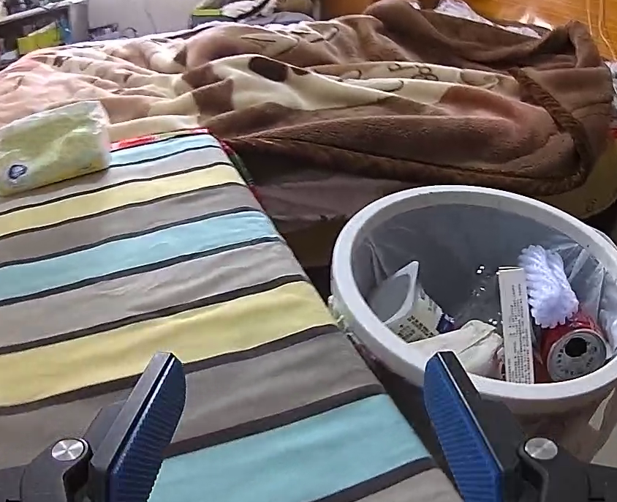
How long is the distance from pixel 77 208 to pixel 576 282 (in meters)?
0.462

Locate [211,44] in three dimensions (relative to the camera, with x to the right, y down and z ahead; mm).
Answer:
(-219, -465, 923)

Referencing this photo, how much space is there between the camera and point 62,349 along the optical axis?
246 millimetres

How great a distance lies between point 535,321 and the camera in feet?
0.975

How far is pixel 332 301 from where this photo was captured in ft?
0.990

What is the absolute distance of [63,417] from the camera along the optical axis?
0.206 meters

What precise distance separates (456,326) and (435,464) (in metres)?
0.177

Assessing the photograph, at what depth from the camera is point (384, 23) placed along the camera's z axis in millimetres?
1127

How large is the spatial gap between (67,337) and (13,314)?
0.192 ft

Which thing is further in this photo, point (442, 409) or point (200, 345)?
point (200, 345)

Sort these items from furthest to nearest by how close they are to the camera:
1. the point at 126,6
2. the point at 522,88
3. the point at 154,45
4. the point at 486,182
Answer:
the point at 126,6
the point at 154,45
the point at 522,88
the point at 486,182

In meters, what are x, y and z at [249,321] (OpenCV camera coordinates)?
(-0.036, 0.043, 0.271)

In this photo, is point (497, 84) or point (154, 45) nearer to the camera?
point (497, 84)

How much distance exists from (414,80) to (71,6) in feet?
6.646

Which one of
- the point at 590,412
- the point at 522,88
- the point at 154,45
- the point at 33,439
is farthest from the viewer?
the point at 154,45

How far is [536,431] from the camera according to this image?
0.738ft

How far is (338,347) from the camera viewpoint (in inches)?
9.98

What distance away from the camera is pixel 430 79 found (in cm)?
92.9

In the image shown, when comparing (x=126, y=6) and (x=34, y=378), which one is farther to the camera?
(x=126, y=6)

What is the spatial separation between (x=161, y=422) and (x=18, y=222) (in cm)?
36.8

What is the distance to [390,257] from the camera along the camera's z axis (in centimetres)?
38.8

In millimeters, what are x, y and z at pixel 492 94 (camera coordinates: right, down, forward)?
(356, -300, 782)

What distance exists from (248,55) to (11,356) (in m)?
0.753
